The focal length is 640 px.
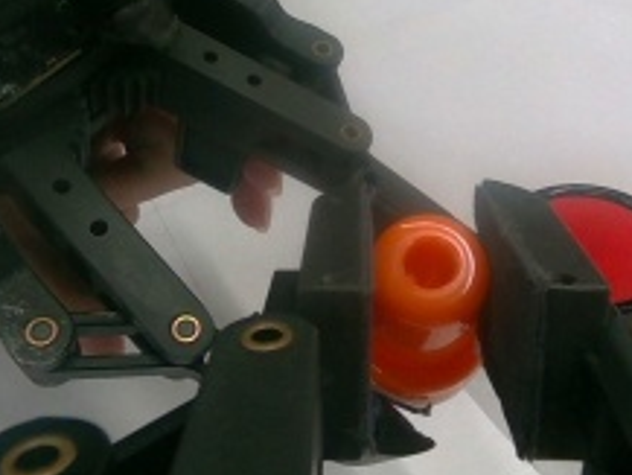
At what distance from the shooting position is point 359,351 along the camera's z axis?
73 mm

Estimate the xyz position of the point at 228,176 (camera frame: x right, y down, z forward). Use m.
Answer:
(-0.021, -0.015, 0.156)

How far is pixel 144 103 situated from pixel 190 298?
0.050 m

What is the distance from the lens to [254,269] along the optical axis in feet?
0.852

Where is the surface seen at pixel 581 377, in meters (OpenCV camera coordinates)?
(0.030, 0.016, 0.071)

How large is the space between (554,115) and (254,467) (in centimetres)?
29.1

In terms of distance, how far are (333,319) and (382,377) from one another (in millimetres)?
28

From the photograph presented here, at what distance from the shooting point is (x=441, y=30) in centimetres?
38.3

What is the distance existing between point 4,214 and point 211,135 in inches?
1.83

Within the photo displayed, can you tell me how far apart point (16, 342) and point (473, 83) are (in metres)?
0.282

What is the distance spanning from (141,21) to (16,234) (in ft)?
0.150

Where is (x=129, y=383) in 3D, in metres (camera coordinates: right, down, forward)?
(-0.064, 0.050, 0.229)

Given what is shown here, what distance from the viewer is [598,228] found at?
0.227 meters

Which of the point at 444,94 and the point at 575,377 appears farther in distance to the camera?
the point at 444,94

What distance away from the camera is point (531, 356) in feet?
0.236

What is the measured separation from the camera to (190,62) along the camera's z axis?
0.425 feet

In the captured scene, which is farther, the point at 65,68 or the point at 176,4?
the point at 176,4

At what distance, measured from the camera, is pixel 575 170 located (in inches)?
10.66

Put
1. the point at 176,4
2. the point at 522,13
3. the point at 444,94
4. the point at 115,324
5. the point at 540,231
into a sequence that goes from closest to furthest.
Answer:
the point at 540,231, the point at 115,324, the point at 176,4, the point at 444,94, the point at 522,13

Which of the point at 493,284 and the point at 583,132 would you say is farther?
the point at 583,132

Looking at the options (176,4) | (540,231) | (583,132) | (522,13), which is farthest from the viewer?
(522,13)

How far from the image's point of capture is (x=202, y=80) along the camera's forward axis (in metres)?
0.131

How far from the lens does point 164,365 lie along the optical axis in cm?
11.4
